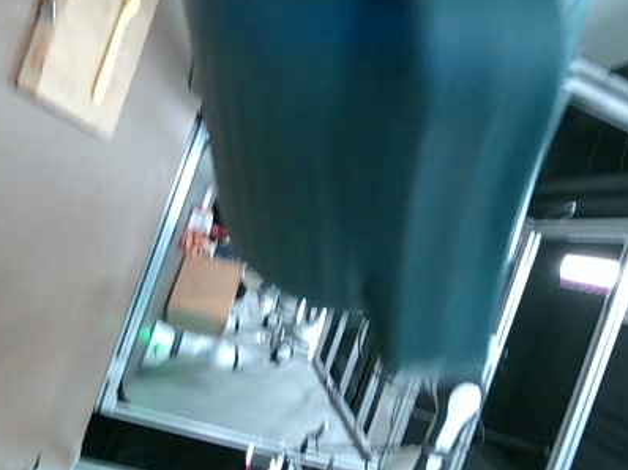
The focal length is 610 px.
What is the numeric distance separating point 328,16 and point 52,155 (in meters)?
0.69

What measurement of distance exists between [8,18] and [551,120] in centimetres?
51.4

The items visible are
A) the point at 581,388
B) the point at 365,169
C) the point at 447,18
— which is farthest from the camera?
the point at 581,388

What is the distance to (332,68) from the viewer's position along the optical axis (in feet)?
0.41

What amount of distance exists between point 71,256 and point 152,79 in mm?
350

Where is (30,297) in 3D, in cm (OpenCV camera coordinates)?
(-36.8, 8.4, 84.5)

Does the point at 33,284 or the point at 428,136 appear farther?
the point at 33,284

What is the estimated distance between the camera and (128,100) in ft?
3.32

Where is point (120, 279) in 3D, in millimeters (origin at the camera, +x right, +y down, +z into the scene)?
(-476, 115, 1585)

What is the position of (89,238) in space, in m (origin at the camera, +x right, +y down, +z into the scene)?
(-0.375, 0.009, 1.084)

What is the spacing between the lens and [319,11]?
0.394 ft

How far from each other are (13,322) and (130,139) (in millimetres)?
426

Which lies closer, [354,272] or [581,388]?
[354,272]

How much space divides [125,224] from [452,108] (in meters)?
1.34

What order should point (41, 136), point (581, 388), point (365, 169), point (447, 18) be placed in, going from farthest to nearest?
1. point (581, 388)
2. point (41, 136)
3. point (365, 169)
4. point (447, 18)

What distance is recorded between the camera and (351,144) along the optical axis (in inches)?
5.16

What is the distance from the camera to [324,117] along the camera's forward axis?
130 millimetres

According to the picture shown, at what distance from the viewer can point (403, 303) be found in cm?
14.3

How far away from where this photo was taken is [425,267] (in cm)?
13.8

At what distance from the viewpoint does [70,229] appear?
0.93 m

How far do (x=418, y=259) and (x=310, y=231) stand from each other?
27 mm

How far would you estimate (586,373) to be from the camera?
146.9 centimetres

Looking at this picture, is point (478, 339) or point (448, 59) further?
point (478, 339)
